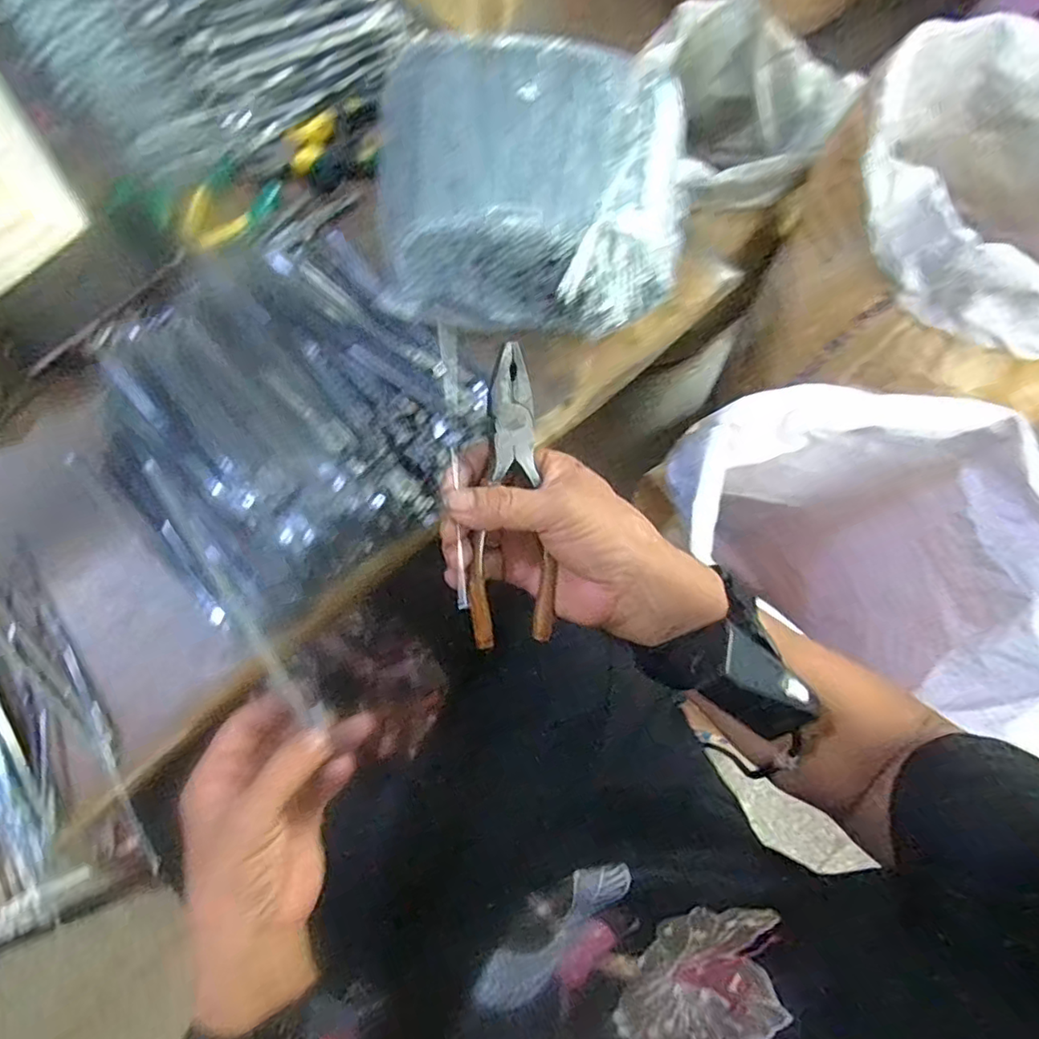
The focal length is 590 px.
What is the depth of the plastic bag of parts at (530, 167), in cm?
44.0
